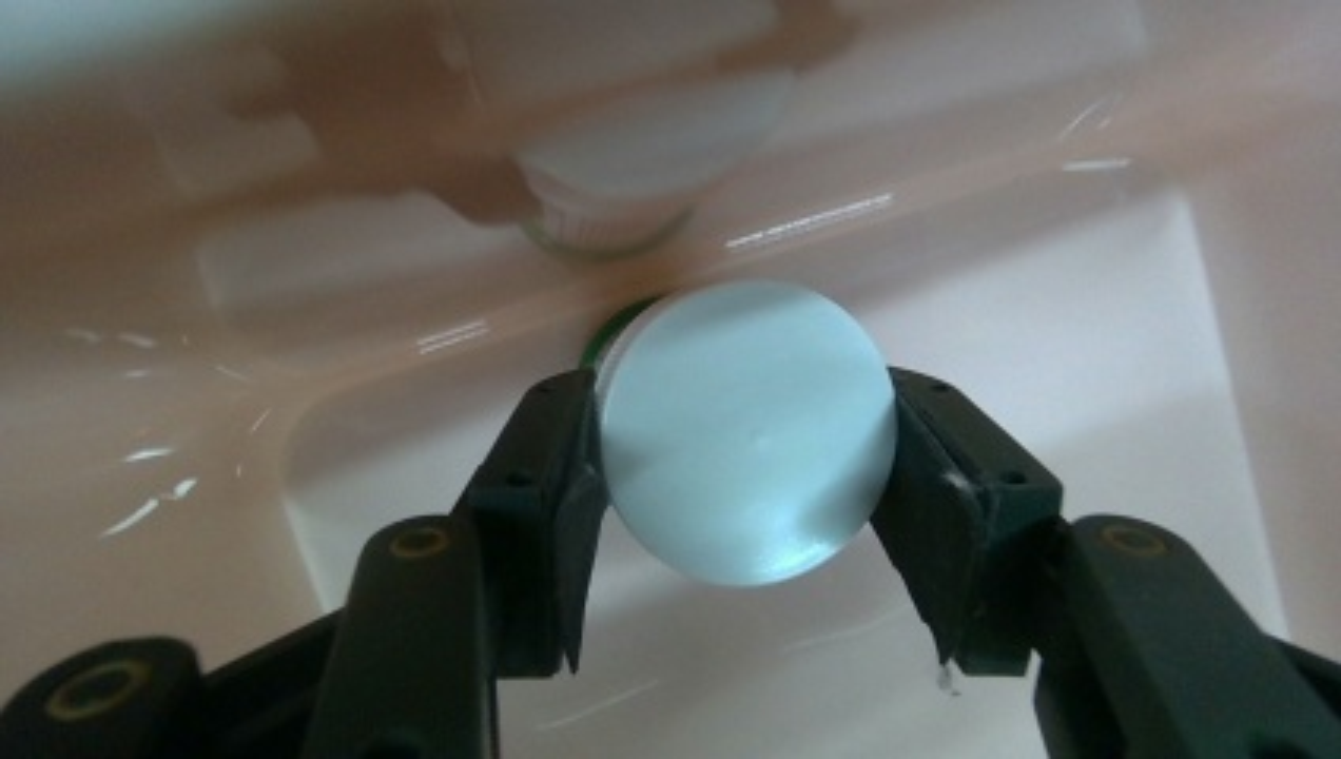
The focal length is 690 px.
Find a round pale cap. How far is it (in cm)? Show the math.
Location: (744, 428)
Endpoints: (747, 283), (747, 586)
Size in the image = 586 - 283 = 303 px
True size: about 3.9 cm
Distance from the camera = focal length * true size / size in the image = 690 * 3.9 / 303 = 8.9 cm
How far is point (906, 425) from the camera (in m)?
0.088
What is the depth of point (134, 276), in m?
0.127
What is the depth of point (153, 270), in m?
0.127
